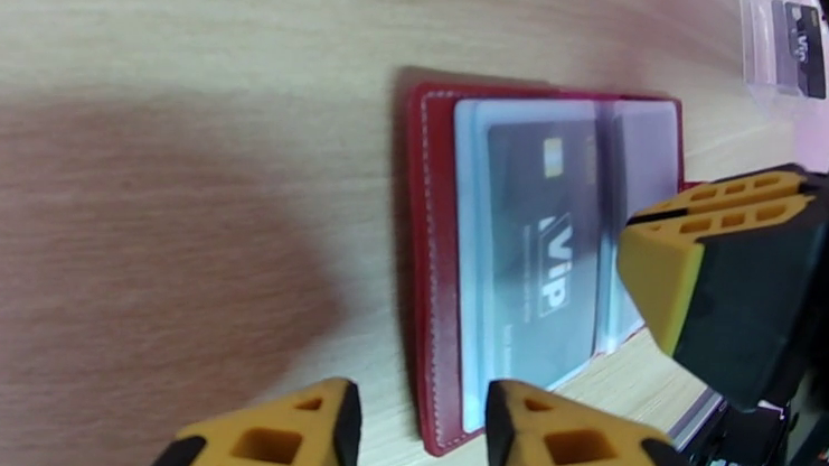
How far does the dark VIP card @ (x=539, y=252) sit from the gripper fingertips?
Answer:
Roughly 5.8 centimetres.
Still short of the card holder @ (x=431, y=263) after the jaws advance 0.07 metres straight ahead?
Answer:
No
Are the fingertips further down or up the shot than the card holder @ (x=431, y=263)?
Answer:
Down.
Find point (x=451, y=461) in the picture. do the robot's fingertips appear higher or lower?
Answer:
Higher.
